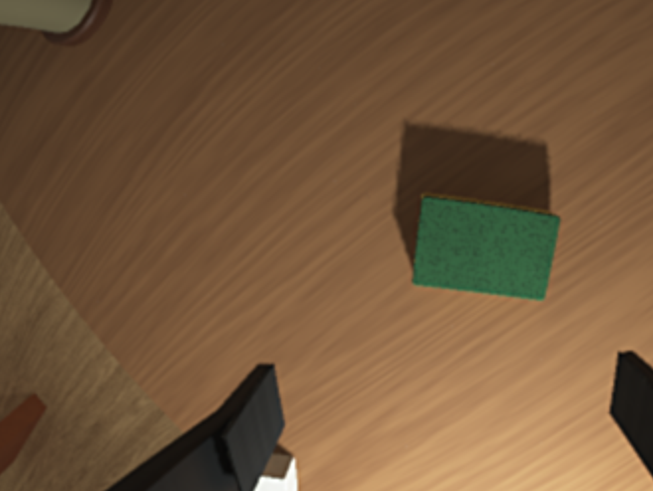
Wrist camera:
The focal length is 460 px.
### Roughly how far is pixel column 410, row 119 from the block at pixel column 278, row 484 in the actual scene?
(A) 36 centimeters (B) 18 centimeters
A

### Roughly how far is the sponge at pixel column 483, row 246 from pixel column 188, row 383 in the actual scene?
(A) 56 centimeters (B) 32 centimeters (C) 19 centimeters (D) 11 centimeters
B

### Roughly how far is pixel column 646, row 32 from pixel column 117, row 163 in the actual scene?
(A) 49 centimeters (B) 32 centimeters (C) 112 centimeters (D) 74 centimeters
A

